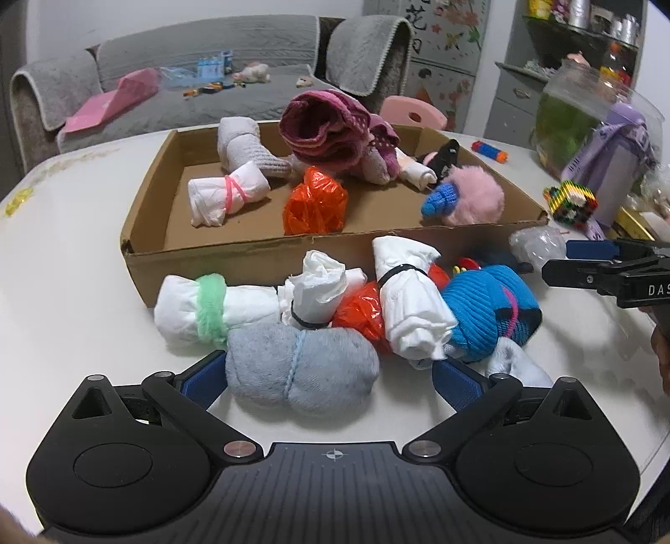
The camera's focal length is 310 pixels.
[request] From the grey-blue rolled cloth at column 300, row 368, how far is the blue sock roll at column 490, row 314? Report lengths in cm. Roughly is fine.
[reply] 9
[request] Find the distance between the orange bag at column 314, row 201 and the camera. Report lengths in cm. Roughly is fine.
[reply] 20
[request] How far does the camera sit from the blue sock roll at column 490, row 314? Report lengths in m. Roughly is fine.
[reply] 0.14
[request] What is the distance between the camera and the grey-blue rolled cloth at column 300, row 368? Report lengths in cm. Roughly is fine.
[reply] 13
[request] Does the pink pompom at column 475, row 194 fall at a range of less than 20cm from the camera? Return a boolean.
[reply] false
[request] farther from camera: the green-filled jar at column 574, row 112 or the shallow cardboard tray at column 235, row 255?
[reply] green-filled jar
